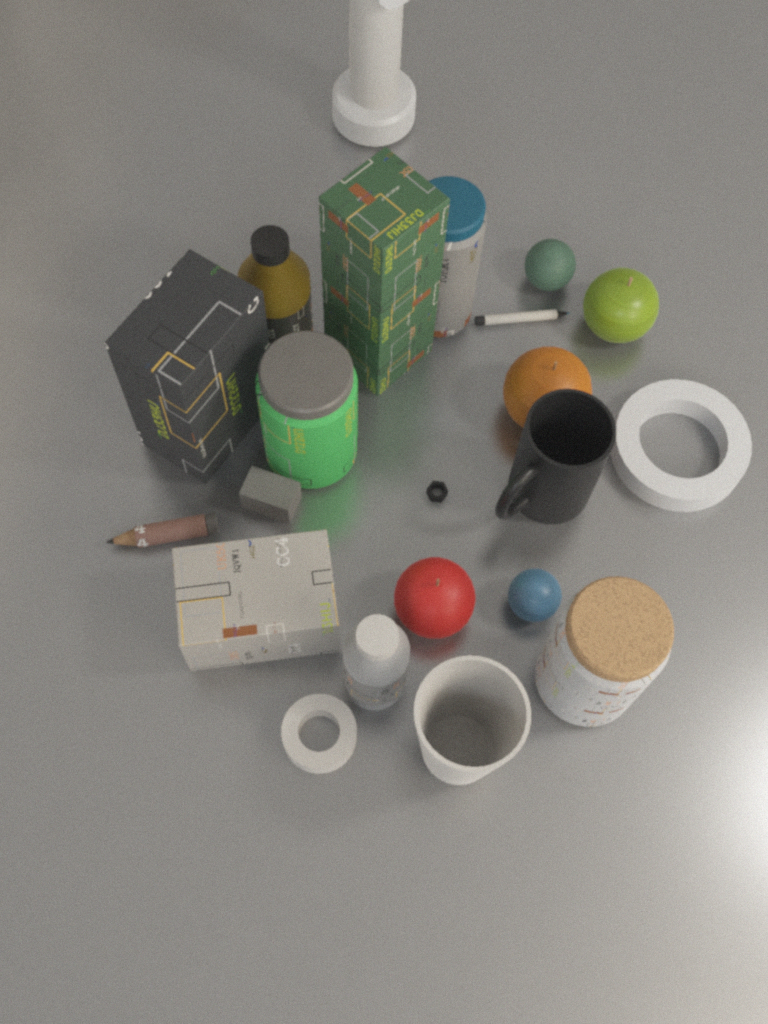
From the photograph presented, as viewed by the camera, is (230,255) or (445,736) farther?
(230,255)

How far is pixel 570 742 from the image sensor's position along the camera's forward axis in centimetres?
86.2

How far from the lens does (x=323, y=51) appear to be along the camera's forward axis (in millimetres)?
1148

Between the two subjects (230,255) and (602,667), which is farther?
(230,255)

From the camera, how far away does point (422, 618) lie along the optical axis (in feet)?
2.787

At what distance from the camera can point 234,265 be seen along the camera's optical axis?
3.399 feet

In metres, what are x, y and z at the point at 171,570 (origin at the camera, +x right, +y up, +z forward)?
(-0.174, -0.048, 0.911)

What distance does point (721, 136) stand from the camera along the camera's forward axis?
3.659 feet

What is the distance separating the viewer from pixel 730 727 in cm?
87.0

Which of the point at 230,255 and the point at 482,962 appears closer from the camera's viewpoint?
the point at 482,962

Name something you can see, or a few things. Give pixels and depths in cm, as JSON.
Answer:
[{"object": "ball", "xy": [534, 595], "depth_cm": 86.7}]

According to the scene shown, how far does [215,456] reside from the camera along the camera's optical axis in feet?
3.042

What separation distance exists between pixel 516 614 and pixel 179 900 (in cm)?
33.3

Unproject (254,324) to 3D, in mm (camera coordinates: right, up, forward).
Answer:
(-99, 144, 852)

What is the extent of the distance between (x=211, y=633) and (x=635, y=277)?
478 mm

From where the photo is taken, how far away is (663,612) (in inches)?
30.07

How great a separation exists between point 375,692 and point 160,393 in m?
0.273

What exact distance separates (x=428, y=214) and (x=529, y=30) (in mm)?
477
